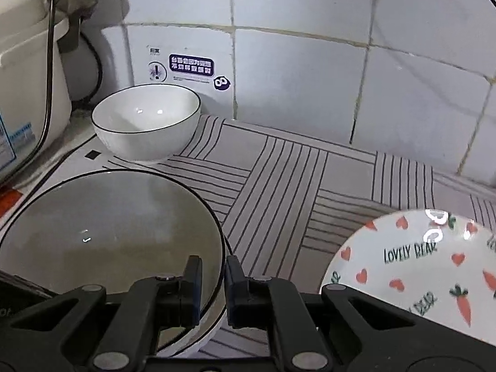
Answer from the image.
Question: For the white bowl near (150, 121) and the carrot-patterned plate, which is farther from the camera?
Answer: The white bowl.

Question: 200 mm: is the white bowl near (150, 121) wider than that? True or false?
Answer: false

